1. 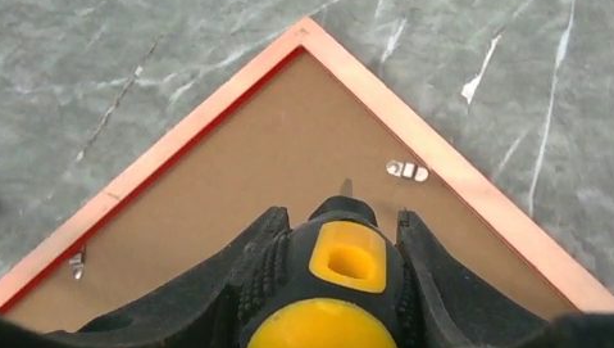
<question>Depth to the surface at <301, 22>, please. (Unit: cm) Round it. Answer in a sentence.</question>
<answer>In this image, the depth of the surface at <301, 22> is roughly 34 centimeters.</answer>
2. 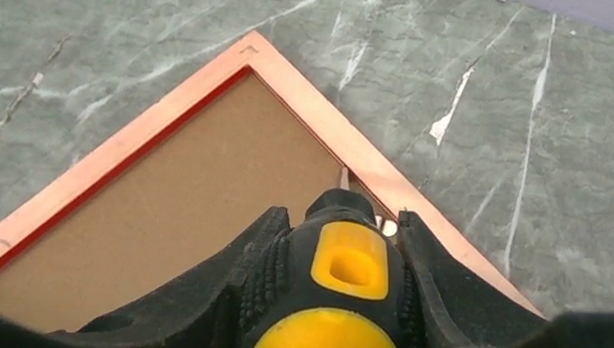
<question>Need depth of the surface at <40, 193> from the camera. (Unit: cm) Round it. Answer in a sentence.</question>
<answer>From where the picture was taken, the surface at <40, 193> is about 29 centimeters away.</answer>
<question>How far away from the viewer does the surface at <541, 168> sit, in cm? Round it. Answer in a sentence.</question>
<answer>The camera's distance to the surface at <541, 168> comes out to 27 centimeters.</answer>
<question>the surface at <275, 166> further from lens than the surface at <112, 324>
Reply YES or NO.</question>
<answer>YES</answer>
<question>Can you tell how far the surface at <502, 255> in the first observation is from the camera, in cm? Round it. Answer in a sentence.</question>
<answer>The depth of the surface at <502, 255> in the first observation is 27 centimeters.</answer>
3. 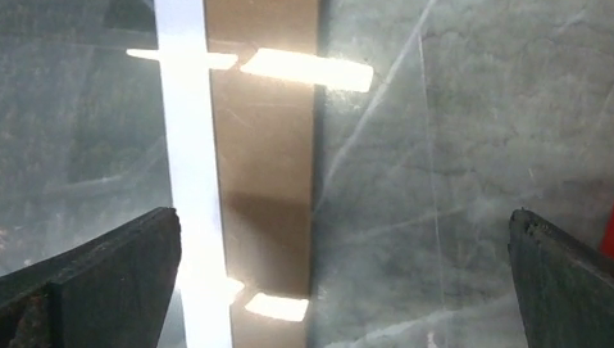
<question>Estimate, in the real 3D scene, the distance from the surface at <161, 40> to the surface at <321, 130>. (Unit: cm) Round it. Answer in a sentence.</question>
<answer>Measured point to point, the surface at <161, 40> and the surface at <321, 130> are 5 centimeters apart.</answer>
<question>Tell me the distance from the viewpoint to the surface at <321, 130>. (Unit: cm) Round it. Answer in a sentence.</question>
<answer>Measured from the camera, the surface at <321, 130> is 16 centimeters away.</answer>
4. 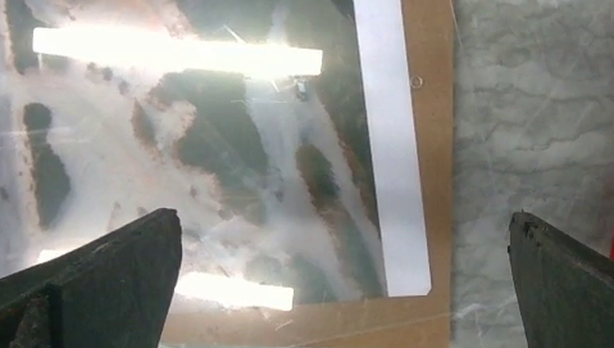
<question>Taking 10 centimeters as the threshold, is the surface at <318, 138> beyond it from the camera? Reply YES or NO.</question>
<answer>YES</answer>
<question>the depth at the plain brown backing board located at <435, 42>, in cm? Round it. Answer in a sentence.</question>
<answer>The z-distance from the camera to the plain brown backing board located at <435, 42> is 18 centimeters.</answer>
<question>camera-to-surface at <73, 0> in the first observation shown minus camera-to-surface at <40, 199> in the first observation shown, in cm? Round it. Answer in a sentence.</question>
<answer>The depth of the surface at <73, 0> in the first observation shown exceeds that of the surface at <40, 199> in the first observation shown by 6 centimeters.</answer>
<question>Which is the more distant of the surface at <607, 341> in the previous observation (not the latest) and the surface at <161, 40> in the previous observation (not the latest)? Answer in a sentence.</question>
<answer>Of the surface at <607, 341> in the previous observation (not the latest) and the surface at <161, 40> in the previous observation (not the latest), the more distant from the viewpoint is the surface at <161, 40> in the previous observation (not the latest).</answer>
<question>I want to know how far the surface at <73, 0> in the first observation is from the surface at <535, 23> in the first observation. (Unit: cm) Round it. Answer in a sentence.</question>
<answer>distance from the surface at <73, 0> in the first observation to the surface at <535, 23> in the first observation is roughly 34 centimeters</answer>
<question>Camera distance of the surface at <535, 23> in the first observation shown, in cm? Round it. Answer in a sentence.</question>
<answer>The surface at <535, 23> in the first observation shown appears at a camera distance of 31 centimeters.</answer>
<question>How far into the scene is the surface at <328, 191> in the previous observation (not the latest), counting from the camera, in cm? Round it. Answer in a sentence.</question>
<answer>The camera's distance to the surface at <328, 191> in the previous observation (not the latest) comes out to 16 centimeters.</answer>
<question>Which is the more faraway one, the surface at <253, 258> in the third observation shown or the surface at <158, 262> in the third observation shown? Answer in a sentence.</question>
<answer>Comparing the surface at <158, 262> in the third observation shown and the surface at <253, 258> in the third observation shown, the more distant object is the surface at <253, 258> in the third observation shown.</answer>
